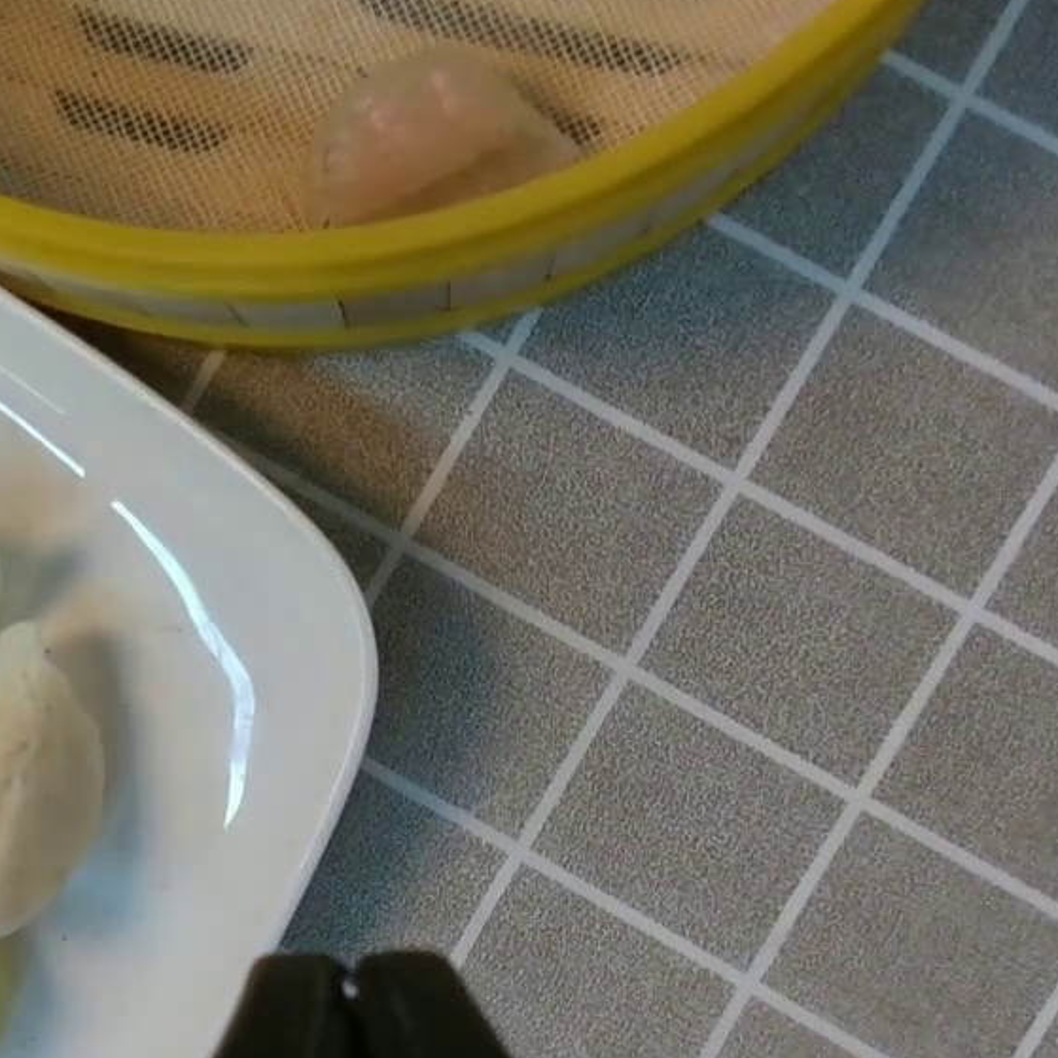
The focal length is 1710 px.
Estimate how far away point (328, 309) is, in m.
0.277
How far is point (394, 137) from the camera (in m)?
0.288
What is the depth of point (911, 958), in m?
0.321
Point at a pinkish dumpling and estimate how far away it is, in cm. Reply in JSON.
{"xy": [436, 123], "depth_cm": 28.6}
